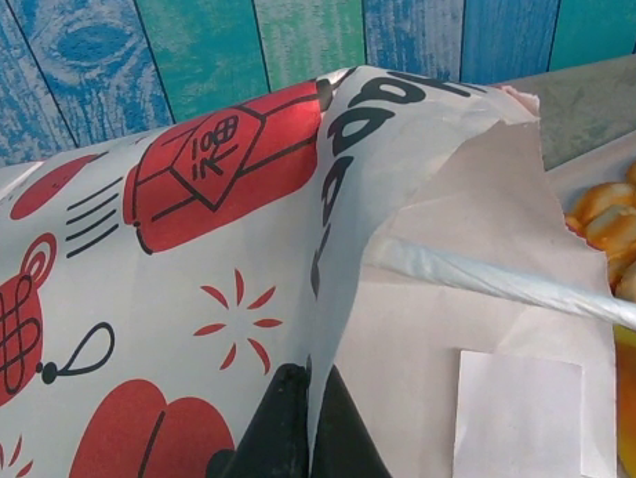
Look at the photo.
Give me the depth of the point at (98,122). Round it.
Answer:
The camera is 49 centimetres from the point at (98,122).
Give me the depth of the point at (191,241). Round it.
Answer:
The camera is 14 centimetres from the point at (191,241).
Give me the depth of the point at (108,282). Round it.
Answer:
The camera is 14 centimetres from the point at (108,282).
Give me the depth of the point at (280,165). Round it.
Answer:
The camera is 13 centimetres from the point at (280,165).
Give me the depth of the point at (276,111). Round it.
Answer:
The camera is 13 centimetres from the point at (276,111).
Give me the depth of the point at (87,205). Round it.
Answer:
The camera is 16 centimetres from the point at (87,205).
